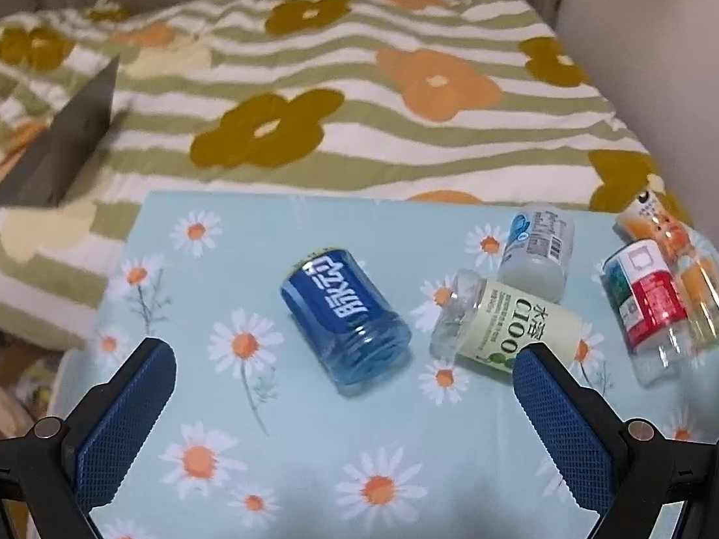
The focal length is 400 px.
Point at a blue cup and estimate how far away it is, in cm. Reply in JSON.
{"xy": [346, 328], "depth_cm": 25.8}
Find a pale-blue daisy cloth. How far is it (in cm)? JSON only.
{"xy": [349, 481], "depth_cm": 24.5}
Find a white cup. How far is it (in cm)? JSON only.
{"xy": [538, 250], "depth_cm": 29.8}
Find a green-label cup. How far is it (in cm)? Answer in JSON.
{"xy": [505, 331], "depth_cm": 25.7}
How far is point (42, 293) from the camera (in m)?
0.594
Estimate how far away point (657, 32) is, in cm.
71.8
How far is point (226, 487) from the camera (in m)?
0.237
